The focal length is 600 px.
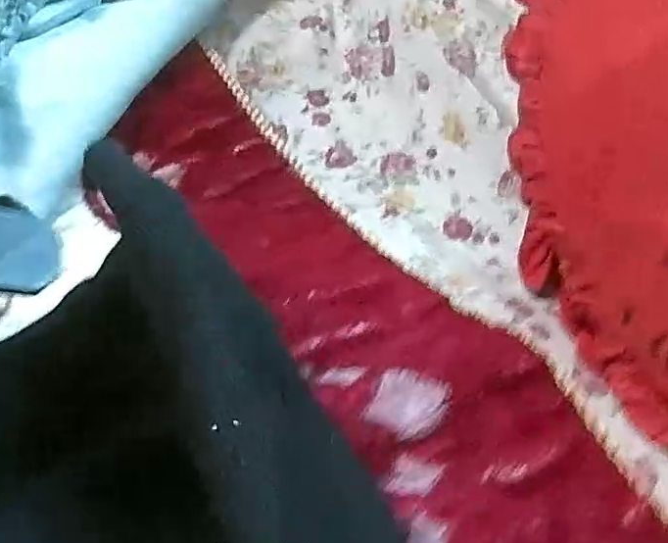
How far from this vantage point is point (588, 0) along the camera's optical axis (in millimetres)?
268

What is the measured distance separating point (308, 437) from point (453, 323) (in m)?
0.144

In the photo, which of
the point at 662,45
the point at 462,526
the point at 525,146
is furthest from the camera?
the point at 525,146

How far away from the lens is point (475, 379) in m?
0.232

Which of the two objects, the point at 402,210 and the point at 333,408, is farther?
the point at 402,210

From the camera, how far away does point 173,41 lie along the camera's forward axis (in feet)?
1.421

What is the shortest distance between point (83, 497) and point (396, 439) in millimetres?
108

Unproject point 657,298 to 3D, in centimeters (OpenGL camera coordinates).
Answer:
(15.2, -0.5, -25.6)

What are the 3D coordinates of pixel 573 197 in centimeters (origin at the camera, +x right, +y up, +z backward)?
(12.2, 4.2, -29.3)

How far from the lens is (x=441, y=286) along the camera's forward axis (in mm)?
350

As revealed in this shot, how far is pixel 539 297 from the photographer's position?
0.365 metres

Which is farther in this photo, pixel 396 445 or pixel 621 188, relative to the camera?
pixel 621 188

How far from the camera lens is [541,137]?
0.308 metres

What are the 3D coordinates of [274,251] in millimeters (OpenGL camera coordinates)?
(-32, 11, -331)

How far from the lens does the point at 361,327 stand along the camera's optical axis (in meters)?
0.268

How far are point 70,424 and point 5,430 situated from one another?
0.083 ft

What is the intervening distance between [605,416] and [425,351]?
0.110 meters

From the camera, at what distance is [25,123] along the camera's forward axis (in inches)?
14.38

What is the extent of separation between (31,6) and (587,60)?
365 millimetres

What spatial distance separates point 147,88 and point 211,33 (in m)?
0.098

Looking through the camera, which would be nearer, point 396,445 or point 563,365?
point 396,445

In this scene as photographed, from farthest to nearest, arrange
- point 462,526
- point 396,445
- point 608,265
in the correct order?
point 608,265 > point 396,445 > point 462,526

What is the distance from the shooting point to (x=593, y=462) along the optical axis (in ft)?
0.698
